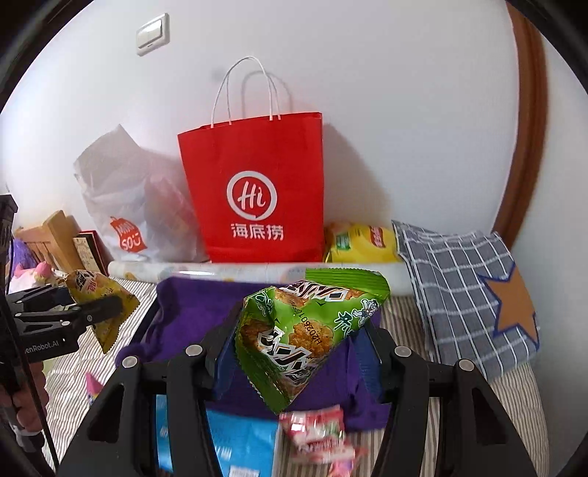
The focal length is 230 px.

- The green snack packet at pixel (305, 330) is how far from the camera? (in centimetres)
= 9
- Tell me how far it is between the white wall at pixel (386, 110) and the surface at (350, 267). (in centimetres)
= 28
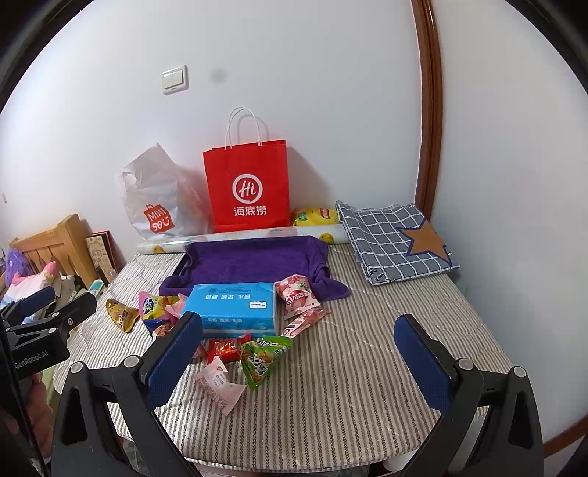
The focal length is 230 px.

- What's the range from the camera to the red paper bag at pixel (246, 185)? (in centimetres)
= 58
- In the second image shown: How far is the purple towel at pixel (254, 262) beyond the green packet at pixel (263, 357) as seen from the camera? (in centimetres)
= 27
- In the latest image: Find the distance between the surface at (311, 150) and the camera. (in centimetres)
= 63
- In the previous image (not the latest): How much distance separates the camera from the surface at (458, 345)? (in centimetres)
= 23
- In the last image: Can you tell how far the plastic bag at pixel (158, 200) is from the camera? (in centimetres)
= 53
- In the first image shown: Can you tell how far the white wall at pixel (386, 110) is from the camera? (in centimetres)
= 32
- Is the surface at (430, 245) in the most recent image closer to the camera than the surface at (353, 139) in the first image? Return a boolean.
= false
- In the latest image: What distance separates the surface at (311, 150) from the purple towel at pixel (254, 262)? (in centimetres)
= 37
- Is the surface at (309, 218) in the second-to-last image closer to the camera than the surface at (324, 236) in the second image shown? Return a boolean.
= true
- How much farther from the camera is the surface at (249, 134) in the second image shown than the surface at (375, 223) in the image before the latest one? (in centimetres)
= 13
